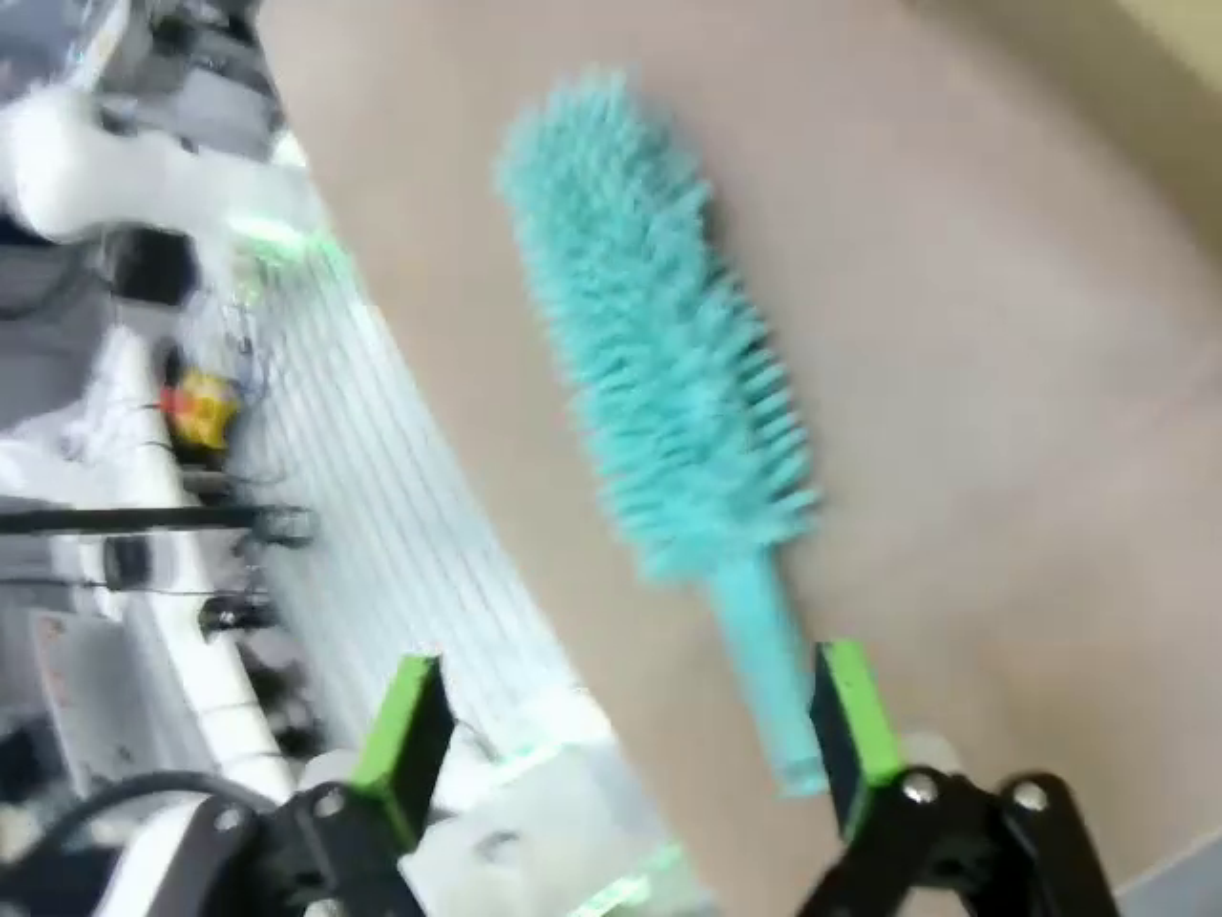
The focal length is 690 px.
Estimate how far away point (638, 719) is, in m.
0.405
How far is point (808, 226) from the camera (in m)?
0.347
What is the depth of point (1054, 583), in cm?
28.2
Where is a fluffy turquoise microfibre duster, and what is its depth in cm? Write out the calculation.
Position in the image: (680, 390)
Edge pixels: (597, 471), (792, 402)
Size in pixels = √((792 − 597)² + (471 − 402)²) = 207 px
Actual size ≈ 10.8 cm
Distance = focal length × actual size ÷ size in pixels = 690 × 10.8 ÷ 207 = 36.0 cm
